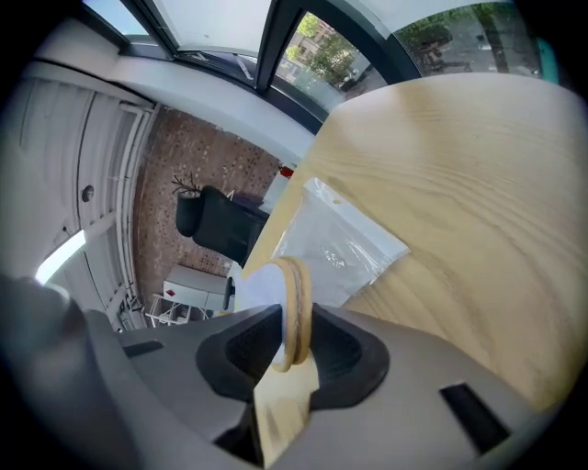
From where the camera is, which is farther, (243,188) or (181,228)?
(243,188)

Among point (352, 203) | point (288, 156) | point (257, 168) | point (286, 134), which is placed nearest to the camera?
point (352, 203)

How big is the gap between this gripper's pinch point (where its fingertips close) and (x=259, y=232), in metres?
0.528

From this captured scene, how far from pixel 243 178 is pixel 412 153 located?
236.1cm

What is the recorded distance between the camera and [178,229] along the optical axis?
2.627 ft

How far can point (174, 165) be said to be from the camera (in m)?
1.597

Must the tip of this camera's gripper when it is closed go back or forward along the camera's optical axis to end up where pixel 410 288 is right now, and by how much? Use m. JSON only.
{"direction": "back", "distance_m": 0.037}

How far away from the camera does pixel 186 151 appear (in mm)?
1575

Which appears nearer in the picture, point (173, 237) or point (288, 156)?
point (288, 156)

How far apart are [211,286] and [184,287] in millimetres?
529

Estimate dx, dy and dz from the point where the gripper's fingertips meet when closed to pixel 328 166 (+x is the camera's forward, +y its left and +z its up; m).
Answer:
(0.087, -0.056, 0.159)

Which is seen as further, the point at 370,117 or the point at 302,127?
the point at 302,127

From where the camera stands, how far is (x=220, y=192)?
719 mm

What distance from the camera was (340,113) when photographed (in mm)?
213

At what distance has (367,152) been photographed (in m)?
0.132

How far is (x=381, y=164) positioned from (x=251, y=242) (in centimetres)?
55.3

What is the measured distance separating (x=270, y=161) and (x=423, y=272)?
94.81 inches

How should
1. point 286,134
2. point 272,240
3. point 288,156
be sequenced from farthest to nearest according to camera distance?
1. point 288,156
2. point 286,134
3. point 272,240

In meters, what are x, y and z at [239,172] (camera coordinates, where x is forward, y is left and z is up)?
(1.997, 0.886, 1.030)

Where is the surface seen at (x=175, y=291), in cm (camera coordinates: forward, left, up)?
(199.9, 219.2, -99.6)

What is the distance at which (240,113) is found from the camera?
0.825 metres

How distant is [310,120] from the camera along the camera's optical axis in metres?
0.979

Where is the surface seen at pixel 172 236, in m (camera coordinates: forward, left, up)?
(2.087, 2.279, 0.017)

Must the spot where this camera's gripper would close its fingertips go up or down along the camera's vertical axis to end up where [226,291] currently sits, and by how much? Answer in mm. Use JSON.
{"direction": "down", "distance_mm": 331}

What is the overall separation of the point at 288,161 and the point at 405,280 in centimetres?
197.1

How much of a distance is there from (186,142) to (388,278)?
263.1 centimetres

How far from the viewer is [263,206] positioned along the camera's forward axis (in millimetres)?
2392
